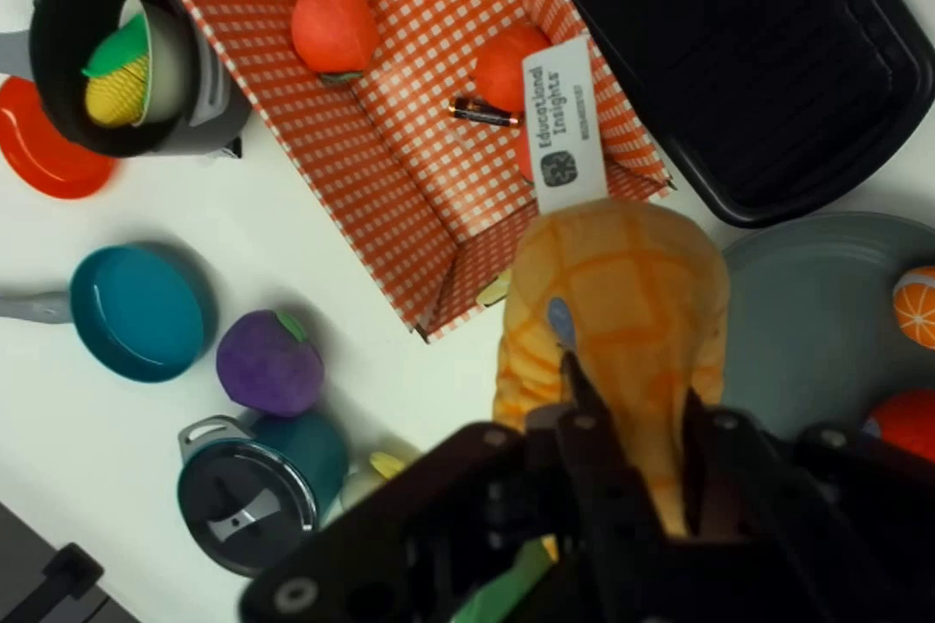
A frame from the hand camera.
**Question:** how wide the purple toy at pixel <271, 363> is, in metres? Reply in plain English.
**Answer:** Probably around 0.072 m.

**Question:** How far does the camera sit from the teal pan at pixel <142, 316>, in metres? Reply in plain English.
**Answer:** Around 0.524 m.

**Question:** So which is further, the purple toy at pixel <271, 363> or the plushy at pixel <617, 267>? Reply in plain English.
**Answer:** The purple toy is more distant.

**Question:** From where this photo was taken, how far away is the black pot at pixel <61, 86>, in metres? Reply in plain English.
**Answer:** Maybe 0.406 m.

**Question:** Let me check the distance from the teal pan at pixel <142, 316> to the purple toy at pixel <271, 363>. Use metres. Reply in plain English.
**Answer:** Approximately 0.144 m.

